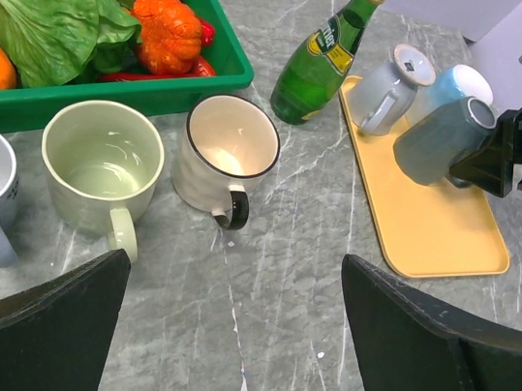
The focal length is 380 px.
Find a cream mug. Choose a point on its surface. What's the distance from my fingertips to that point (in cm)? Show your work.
Where the fingertips would meet: pixel (233, 261), depth: about 14.9 cm
Cream mug: pixel (229, 146), depth: about 41.2 cm
Ahead = object depth - fingertip depth = 41.2 - 14.9 = 26.3 cm
Right of the fingertips: about -1.5 cm
Down from the fingertips: about -9.3 cm
Total distance = sqrt(ahead^2 + right^2 + down^2) = sqrt(26.3^2 + (-1.5)^2 + (-9.3)^2) = 27.9 cm
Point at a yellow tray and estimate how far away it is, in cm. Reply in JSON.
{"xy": [438, 230], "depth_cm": 51.1}
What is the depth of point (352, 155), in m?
0.510
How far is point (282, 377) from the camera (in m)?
0.353
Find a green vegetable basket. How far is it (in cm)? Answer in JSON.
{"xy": [12, 109], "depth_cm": 31.7}
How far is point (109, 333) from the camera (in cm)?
13.3
